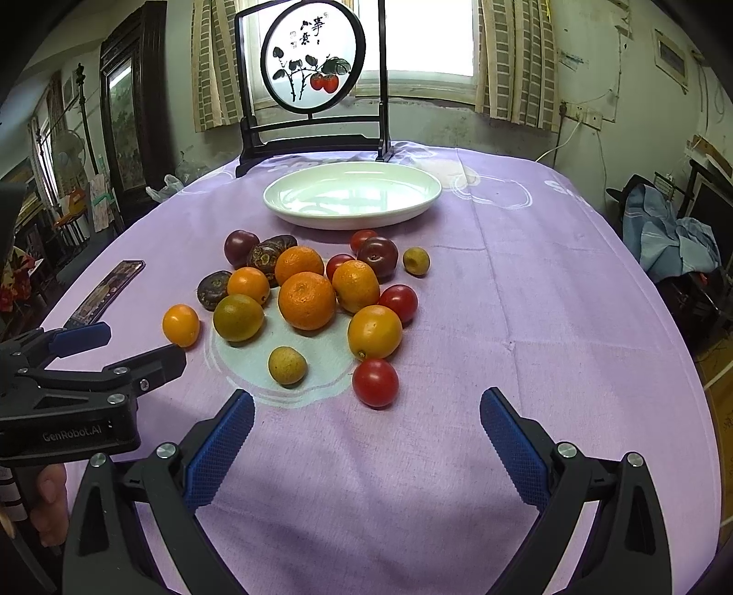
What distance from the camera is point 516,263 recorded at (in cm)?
28.0

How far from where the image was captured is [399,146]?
628mm

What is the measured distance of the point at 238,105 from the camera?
93.3 cm

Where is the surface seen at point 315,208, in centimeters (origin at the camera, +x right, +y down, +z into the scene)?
(-7.4, -14.5, 37.7)

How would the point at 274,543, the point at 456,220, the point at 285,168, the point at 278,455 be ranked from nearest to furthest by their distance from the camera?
the point at 274,543
the point at 278,455
the point at 456,220
the point at 285,168

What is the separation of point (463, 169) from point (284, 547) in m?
0.606

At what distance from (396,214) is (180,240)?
1.064ft

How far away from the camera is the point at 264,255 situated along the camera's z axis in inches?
10.03

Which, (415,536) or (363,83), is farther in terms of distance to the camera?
(363,83)

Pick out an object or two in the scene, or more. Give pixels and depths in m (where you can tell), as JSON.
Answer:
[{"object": "cherry tomato", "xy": [376, 382], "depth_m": 0.163}, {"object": "framed round painting", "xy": [314, 60]}, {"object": "orange fruit", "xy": [374, 332], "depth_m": 0.181}]

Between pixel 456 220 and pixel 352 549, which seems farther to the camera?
pixel 456 220

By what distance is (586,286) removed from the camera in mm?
248

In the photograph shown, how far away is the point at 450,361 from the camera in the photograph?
196 mm

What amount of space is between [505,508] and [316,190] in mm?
470

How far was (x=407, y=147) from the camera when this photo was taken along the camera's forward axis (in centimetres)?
62.1

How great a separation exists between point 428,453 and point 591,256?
341 mm

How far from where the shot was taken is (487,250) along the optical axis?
300 mm

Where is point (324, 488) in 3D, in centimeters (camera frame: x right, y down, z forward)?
(-2.4, 9.9, 13.5)
